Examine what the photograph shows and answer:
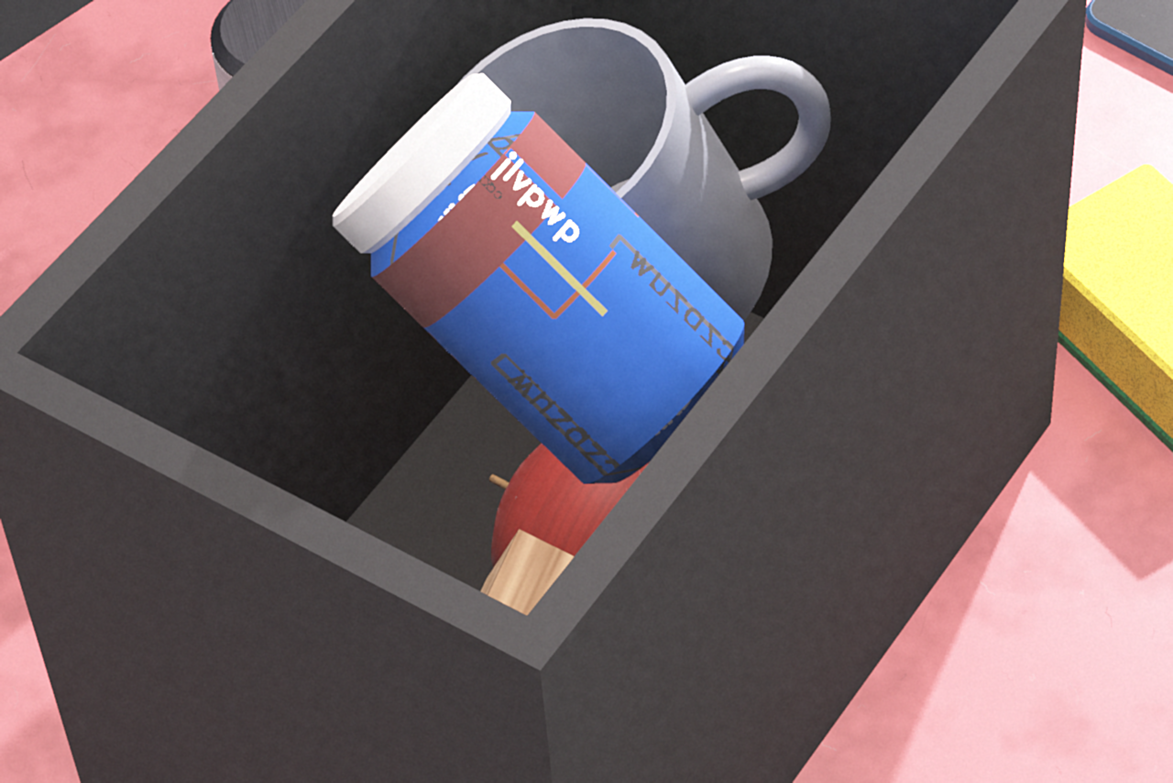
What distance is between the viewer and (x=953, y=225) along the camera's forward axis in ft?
3.408

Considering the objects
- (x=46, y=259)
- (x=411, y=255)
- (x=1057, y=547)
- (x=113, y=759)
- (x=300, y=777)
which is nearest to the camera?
(x=411, y=255)

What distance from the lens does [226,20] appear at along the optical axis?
117.9cm

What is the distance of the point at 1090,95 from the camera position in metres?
1.320

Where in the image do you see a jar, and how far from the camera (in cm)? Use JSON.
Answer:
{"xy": [541, 281], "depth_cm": 96.8}

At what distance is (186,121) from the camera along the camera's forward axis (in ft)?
4.384

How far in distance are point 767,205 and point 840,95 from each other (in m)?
0.076

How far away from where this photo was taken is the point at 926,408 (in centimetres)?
109.1

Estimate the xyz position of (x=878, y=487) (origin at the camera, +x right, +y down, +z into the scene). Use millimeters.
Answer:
(91, 30, 1081)

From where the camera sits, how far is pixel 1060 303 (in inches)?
46.08

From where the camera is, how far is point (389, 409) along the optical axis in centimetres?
119.9

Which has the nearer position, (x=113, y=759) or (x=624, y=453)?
(x=624, y=453)

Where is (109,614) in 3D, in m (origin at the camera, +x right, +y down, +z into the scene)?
(-0.143, 0.067, 1.035)

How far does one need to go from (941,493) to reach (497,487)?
0.164m

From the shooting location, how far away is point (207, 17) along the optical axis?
4.500 ft

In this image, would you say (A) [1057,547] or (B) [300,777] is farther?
(A) [1057,547]

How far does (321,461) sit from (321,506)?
0.069 feet
